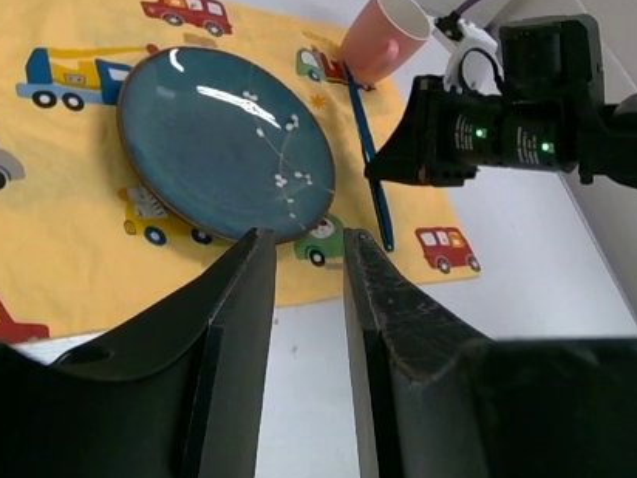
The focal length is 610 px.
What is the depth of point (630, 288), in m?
0.879
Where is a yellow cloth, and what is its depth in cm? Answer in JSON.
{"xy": [17, 257], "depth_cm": 40.7}
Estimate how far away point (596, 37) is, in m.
0.462
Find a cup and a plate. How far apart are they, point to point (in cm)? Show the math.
Cup: pixel (391, 28), depth ≈ 67.4 cm
Plate: pixel (220, 139), depth ≈ 56.0 cm
Difference in the image plane ≈ 21.4 cm
Depth difference = 67.4 − 56.0 = 11.4 cm
Straight-line distance = √(difference in the image plane² + depth difference²) = √(21.4² + 11.4²) = 24.2 cm
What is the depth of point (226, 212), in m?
0.511
